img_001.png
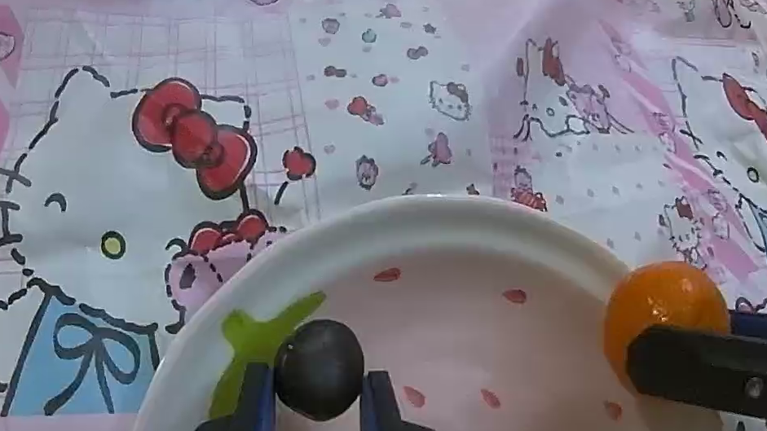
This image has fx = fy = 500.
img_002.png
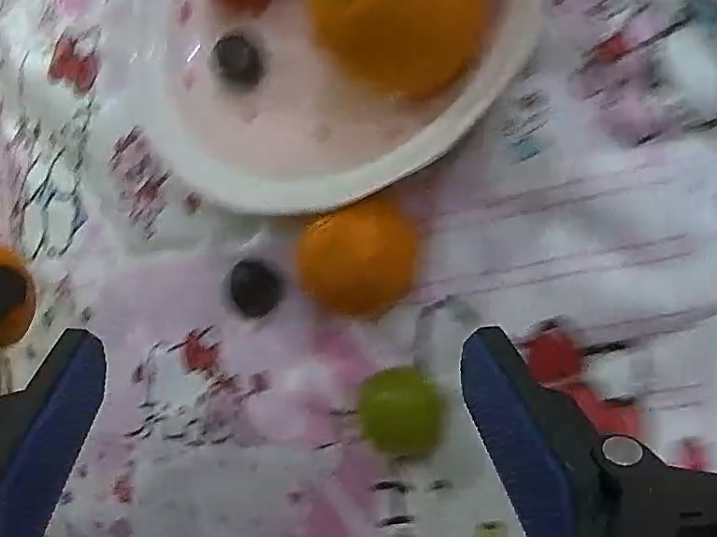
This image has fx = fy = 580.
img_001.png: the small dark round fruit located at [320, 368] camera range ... 117 mm
